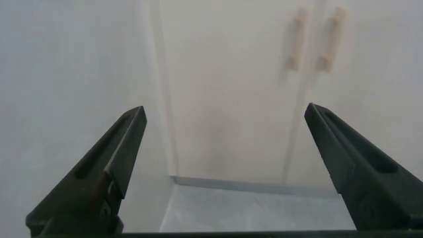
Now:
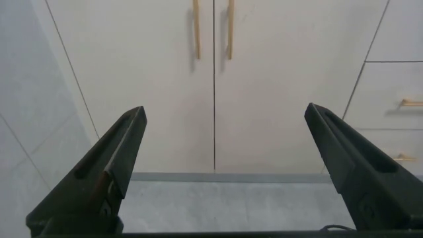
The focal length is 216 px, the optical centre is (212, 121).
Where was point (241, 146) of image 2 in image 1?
[313, 158]
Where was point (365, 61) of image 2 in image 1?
out of view
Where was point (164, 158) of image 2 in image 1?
[233, 166]
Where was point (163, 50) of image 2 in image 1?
[255, 62]
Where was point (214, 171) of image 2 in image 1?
[280, 182]
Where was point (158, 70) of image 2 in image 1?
[246, 80]
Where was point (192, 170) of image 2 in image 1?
[258, 180]
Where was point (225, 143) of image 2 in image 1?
[297, 154]
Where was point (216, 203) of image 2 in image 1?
[280, 215]
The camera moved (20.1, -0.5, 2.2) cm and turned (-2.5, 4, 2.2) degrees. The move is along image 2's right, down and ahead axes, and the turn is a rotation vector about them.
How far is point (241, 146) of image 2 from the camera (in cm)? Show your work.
In image 1: (313, 158)
Lens distortion: small
With the camera's turn undone = (313, 158) rotated by (2.5, -4, -2.2) degrees = (296, 144)
Parallax in x = 296 - 241 = 55 px
Pixels from centre = 296 - 212 = 84 px
Depth = (focal length * move right - pixels from centre * move ahead) / parallax = (216 * 20.1 - 84 * 2.2) / 55 = (4341.6 - 184.8) / 55 = 4156.8 / 55 = 75.6 cm
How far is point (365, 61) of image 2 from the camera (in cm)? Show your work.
In image 1: out of view, so can't triangulate
Depth ≈ 58.1 cm
